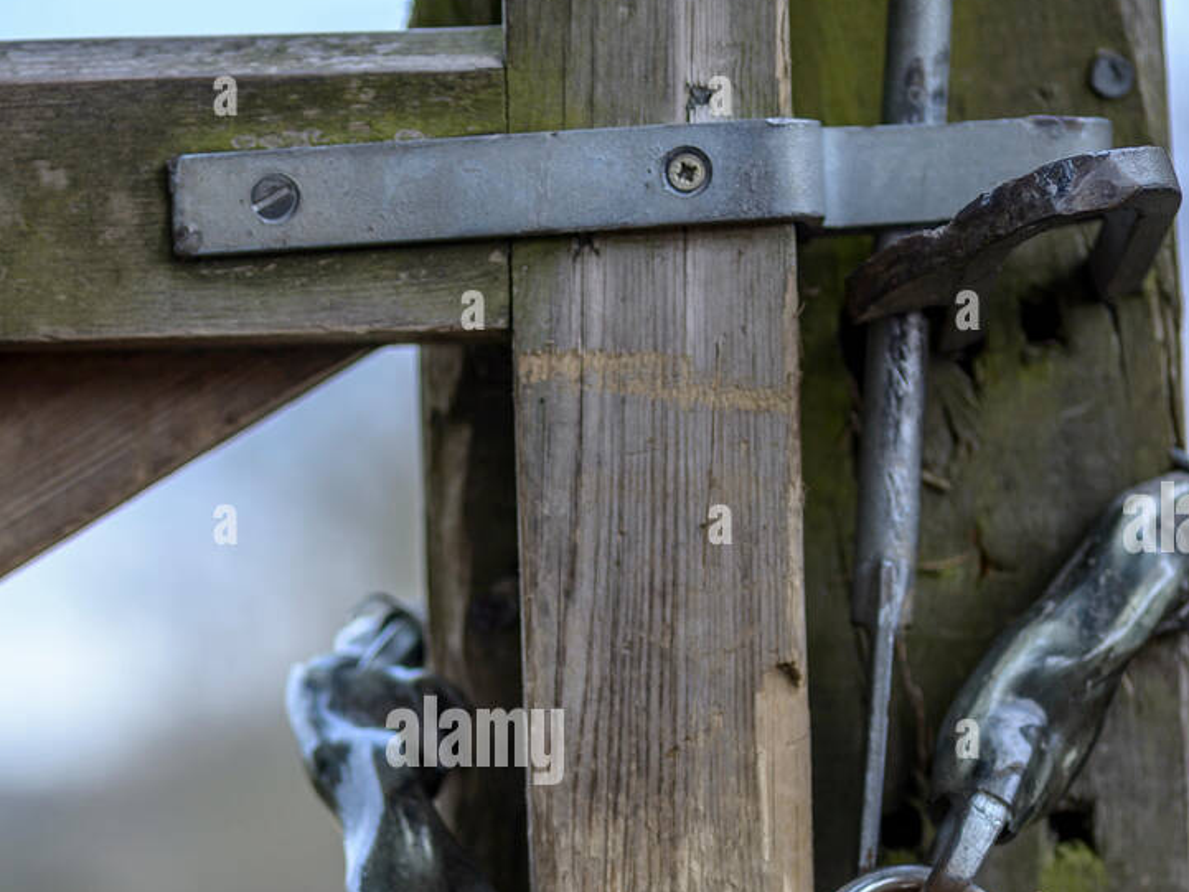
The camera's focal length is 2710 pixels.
- Tell me which of the point at (460,591) and the padlock shackle located at (889,887) is more distant from the lens.
- The point at (460,591) is more distant.
- How distant is the metal bracket located at (609,178) from the padlock shackle located at (889,887)?
- I get 7.6 inches.
- What's the range from the camera to the metal bracket?
- It's about 27.1 inches away.
